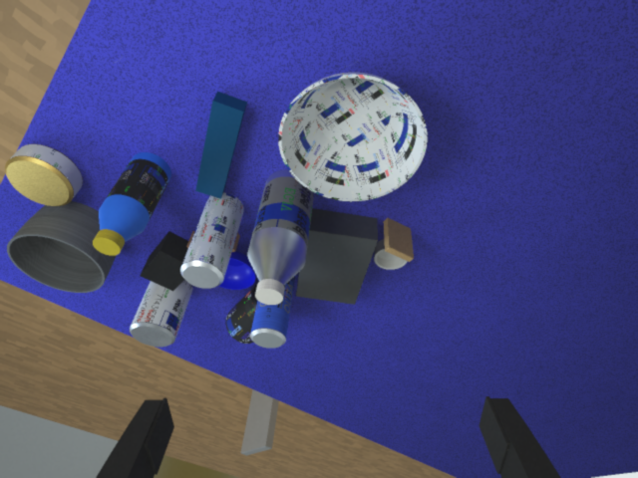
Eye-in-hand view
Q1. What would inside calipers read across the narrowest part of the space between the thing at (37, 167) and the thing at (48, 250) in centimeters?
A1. ~1.3 cm

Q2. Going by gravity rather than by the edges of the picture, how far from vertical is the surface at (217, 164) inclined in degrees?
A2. ~90 deg

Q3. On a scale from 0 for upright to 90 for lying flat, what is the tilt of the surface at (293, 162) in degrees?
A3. ~21 deg

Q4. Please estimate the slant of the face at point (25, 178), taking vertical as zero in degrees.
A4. ~90 deg

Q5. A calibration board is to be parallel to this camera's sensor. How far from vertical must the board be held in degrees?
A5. ~43 deg

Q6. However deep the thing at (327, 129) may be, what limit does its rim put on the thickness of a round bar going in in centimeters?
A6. ~14.7 cm

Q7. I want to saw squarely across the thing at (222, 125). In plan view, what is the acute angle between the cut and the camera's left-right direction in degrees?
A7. ~16 deg

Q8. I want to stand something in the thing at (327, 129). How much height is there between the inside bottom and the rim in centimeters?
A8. ~6.3 cm

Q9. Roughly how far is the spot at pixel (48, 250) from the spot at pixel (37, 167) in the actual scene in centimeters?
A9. ~19.2 cm

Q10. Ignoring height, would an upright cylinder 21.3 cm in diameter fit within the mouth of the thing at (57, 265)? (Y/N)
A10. N

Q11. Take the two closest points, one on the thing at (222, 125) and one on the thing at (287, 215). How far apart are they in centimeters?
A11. ~5.0 cm

